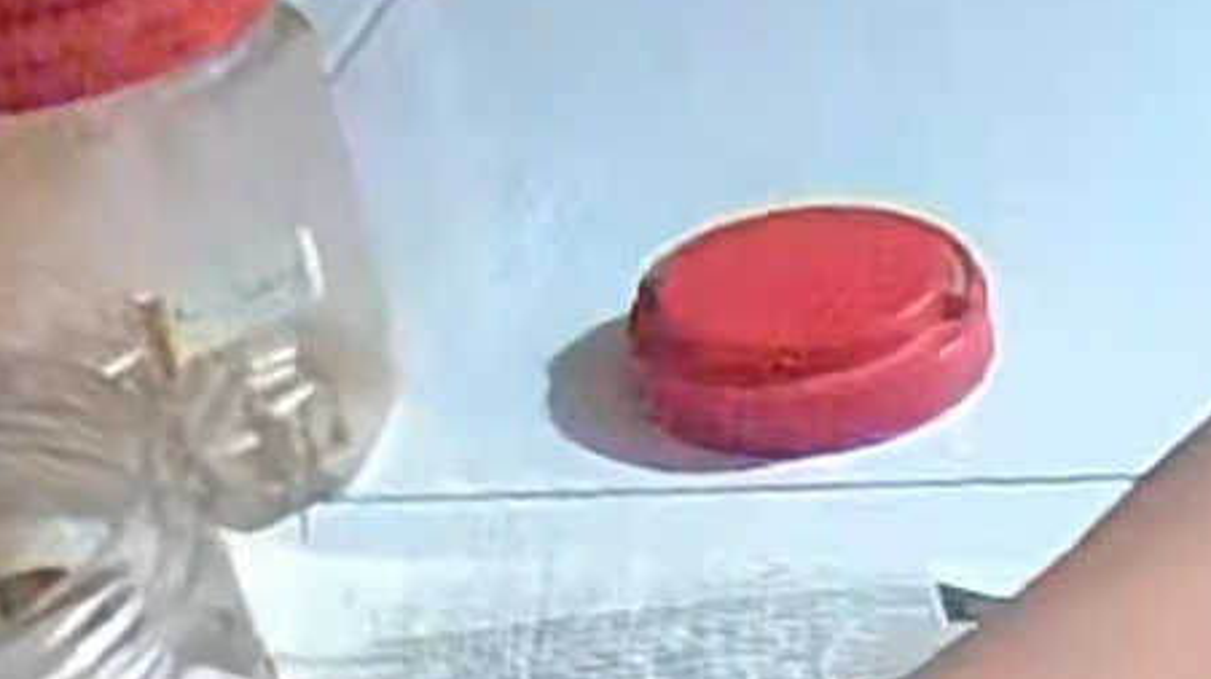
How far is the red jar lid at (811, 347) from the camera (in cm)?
53.5
